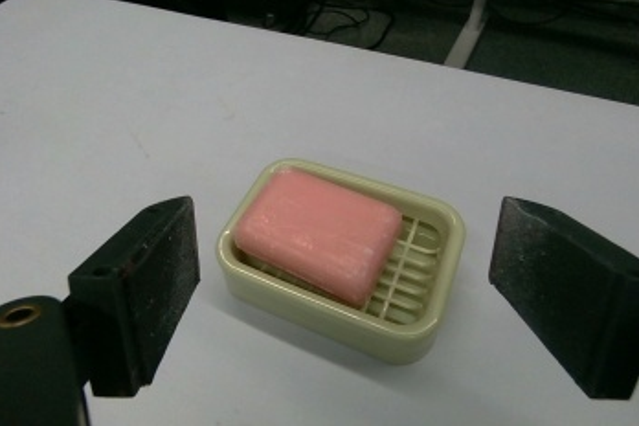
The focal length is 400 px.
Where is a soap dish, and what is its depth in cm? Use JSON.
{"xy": [386, 329], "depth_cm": 18.1}
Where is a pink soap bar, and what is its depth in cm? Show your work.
Pixel: (316, 228)
Endpoints: (257, 198), (385, 262)
Size in the image = sqrt((385 - 257)**2 + (262 - 198)**2) = 143 px
True size ~ 7.4 cm
Distance = focal length * true size / size in the image = 400 * 7.4 / 143 = 20.7 cm
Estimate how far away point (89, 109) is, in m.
0.341
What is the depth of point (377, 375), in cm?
20.0
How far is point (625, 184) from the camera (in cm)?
25.7
